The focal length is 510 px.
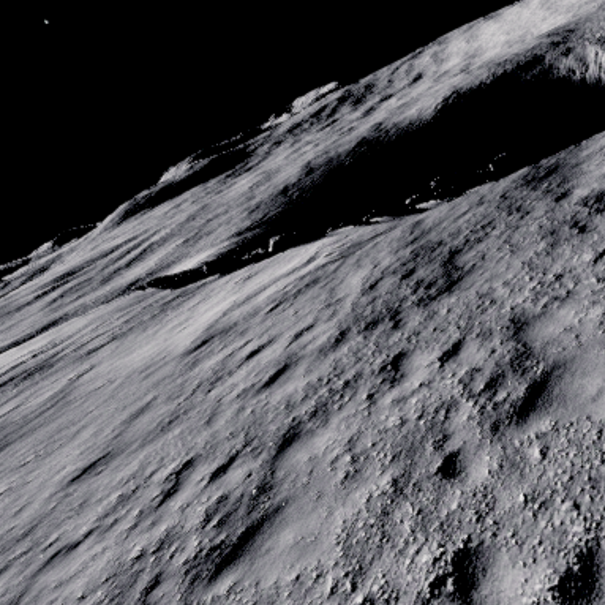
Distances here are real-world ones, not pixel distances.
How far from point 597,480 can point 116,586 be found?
633 cm

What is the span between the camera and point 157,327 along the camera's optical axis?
2055 cm

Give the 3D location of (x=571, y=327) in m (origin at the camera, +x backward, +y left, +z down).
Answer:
(-6.90, -3.85, 0.37)

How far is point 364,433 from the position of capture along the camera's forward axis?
754 cm

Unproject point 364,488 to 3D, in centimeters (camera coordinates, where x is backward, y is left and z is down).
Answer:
(-658, -81, 225)

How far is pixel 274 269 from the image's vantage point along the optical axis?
20092 mm

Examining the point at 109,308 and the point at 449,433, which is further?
the point at 109,308

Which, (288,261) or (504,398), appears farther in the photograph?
(288,261)

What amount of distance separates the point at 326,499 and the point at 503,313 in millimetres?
4007

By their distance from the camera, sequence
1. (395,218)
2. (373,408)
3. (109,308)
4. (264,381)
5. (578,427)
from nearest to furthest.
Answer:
(578,427) → (373,408) → (264,381) → (395,218) → (109,308)

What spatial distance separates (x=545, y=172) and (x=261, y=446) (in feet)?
34.6

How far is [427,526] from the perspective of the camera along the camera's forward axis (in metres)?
5.55

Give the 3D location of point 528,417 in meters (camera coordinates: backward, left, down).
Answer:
(-5.97, -2.71, 1.36)

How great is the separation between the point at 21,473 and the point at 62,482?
2512 mm

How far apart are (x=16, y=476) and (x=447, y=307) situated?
1080 cm

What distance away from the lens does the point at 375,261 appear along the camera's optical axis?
554 inches

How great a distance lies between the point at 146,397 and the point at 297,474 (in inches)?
291

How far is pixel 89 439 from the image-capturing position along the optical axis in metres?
13.2

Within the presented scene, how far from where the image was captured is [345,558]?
586cm

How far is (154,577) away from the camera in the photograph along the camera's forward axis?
7475mm

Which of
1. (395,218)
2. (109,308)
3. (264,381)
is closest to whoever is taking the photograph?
(264,381)

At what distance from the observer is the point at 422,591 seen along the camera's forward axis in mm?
4991

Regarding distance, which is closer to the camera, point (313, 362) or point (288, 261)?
point (313, 362)
